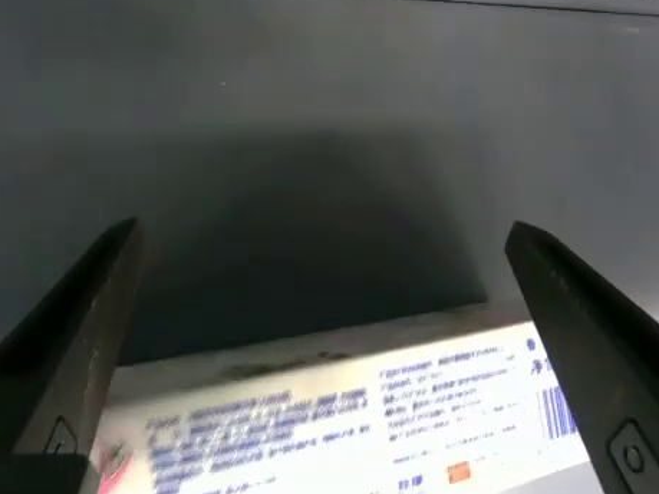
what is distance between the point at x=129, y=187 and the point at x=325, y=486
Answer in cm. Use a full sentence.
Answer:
From the point at x=129, y=187 to the point at x=325, y=486 it is 11.7 cm.
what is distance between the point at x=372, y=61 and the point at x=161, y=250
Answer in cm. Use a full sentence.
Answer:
From the point at x=372, y=61 to the point at x=161, y=250 it is 12.2 cm.
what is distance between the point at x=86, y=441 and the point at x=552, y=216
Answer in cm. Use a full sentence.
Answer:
From the point at x=86, y=441 to the point at x=552, y=216 it is 21.6 cm.
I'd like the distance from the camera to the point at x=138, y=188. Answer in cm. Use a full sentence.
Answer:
The point at x=138, y=188 appears at a camera distance of 16.4 cm.
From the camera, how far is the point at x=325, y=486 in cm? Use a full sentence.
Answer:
Along the camera's viewing axis, the point at x=325, y=486 is 11.4 cm out.
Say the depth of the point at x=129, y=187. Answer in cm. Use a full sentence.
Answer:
The z-distance from the camera to the point at x=129, y=187 is 16.3 cm.
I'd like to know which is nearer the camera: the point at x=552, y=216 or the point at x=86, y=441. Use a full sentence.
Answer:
Between the point at x=552, y=216 and the point at x=86, y=441, the one closer to the camera is the point at x=86, y=441.
